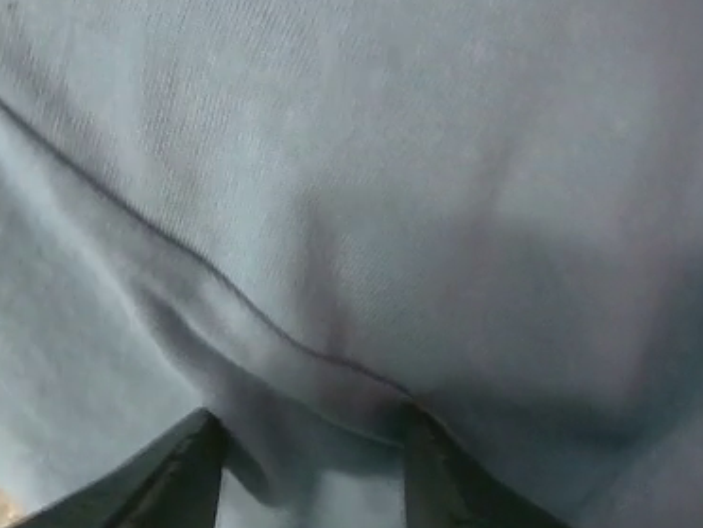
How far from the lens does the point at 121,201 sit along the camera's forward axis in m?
0.130

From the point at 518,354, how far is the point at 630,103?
1.72 inches

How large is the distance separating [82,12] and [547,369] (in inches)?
3.77

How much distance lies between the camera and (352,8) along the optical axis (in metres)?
0.112

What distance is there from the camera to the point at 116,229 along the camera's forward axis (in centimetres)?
13.1

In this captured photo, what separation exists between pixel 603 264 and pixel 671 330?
0.017 m

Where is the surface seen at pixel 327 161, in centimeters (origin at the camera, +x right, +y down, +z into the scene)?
(-0.4, -1.6, 12.0)

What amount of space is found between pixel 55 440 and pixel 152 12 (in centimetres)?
9.1

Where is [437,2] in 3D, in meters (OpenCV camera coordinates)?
(0.012, -0.037, 0.109)

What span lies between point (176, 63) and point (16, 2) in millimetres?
28

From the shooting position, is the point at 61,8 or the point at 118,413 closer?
the point at 61,8

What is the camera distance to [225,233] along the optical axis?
128 mm

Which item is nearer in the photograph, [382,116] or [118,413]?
[382,116]

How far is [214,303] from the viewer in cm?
13.2

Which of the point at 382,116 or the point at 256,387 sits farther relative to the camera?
the point at 256,387

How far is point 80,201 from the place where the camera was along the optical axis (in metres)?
0.130

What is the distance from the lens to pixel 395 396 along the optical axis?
13.4 cm

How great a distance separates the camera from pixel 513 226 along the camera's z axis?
0.120 meters

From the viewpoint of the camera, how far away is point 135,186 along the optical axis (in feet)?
0.420

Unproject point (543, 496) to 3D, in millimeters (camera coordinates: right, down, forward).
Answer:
(36, 44, 136)

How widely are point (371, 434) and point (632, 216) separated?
61mm
